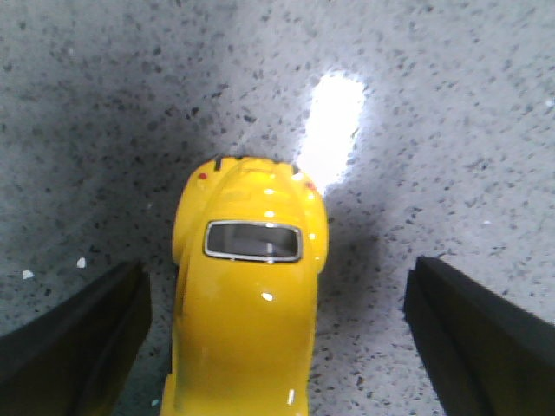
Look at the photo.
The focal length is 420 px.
How far away does point 8,81 sit from the point where this was shot? 5.2 inches
distance from camera to point 393,39? 5.5 inches
Work out whether point 238,33 or point 179,347 is the more distant one. point 238,33
